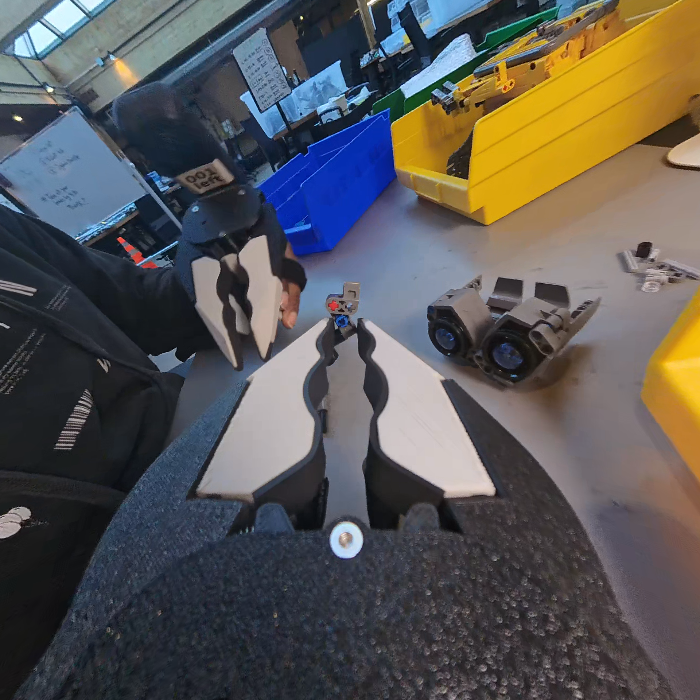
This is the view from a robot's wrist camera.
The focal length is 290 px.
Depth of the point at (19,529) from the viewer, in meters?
0.180 m.
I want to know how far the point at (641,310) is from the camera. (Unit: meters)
0.183 m.
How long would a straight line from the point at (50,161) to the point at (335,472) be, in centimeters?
333.7 cm.
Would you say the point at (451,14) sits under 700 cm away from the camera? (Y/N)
Y.
